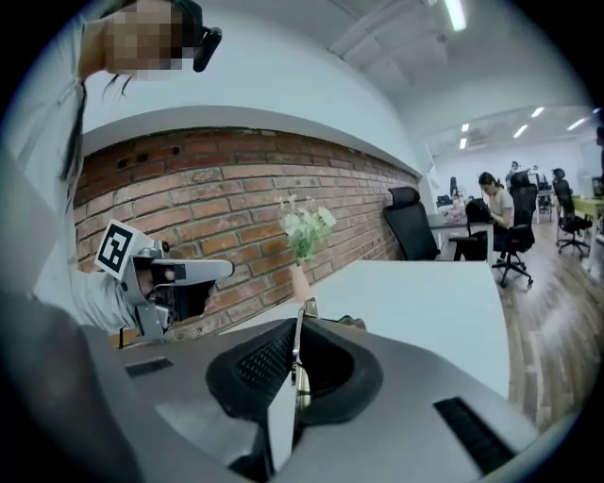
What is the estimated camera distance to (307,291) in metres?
0.475

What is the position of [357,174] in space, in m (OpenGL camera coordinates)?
(0.351, 0.449, -0.831)

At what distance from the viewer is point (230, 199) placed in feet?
1.412

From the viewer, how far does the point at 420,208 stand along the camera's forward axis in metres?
0.995

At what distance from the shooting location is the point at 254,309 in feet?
1.482

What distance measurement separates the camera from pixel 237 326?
0.402m

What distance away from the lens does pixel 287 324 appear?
0.325ft

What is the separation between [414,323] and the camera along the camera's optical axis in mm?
236

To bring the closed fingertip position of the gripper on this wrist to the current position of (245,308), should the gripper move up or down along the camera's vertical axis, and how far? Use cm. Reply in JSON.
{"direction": "down", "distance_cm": 16.6}

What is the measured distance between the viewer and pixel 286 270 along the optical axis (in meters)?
0.530

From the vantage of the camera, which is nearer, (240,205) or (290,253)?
(240,205)

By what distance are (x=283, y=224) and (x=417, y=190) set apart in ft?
8.161

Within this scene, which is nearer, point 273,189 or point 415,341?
point 415,341

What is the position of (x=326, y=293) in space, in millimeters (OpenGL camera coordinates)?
(84, -181, -496)

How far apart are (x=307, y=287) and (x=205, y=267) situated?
1.200ft

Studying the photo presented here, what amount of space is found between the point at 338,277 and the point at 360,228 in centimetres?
36.9

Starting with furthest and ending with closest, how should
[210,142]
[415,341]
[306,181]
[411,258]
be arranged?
[411,258], [306,181], [210,142], [415,341]

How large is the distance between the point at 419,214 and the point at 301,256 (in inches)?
44.99

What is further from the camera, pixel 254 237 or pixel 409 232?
pixel 409 232

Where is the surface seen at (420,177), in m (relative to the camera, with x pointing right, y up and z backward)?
(1.913, 1.085, -1.794)

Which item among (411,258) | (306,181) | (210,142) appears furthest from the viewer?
(411,258)

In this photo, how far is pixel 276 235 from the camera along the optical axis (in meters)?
0.514

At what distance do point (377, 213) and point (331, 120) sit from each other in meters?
0.681

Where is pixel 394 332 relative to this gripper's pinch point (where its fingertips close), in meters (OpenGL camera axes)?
(0.197, -0.131, -0.132)

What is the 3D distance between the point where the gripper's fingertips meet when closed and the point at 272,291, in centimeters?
41.8

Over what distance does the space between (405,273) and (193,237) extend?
721 millimetres

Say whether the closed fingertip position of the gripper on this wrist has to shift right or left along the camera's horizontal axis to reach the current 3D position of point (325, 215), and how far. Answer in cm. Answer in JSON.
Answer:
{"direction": "right", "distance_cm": 7.1}
